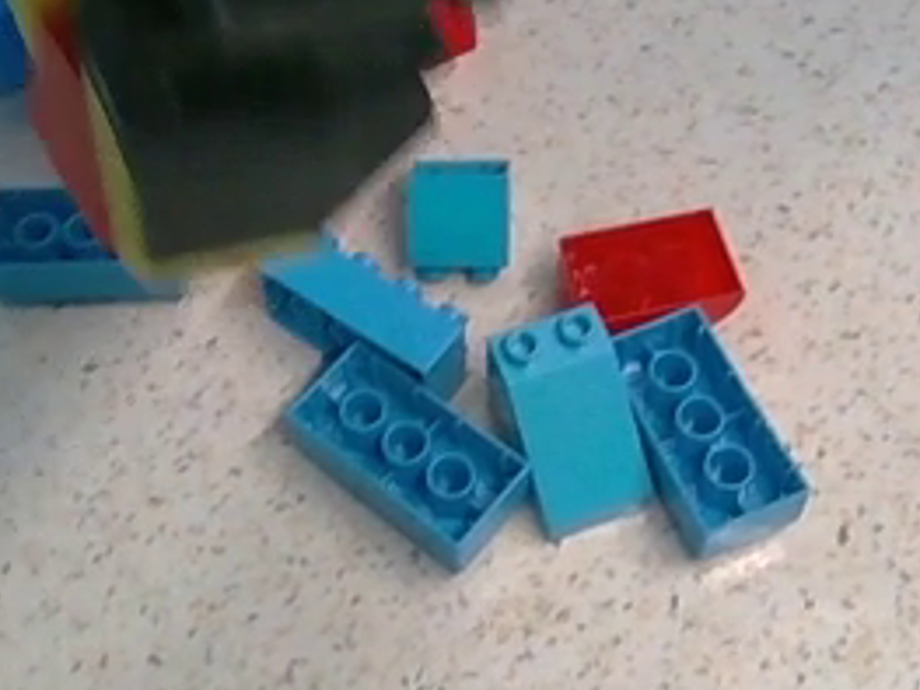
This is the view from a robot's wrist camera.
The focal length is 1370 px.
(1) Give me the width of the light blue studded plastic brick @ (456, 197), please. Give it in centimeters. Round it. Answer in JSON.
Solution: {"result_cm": 3}
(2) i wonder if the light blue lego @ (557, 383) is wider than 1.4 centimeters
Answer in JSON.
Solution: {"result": true}
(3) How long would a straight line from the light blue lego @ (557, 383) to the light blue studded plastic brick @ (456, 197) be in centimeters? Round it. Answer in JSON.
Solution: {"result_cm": 7}
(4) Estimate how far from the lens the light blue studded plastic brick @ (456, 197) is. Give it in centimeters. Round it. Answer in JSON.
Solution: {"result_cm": 42}
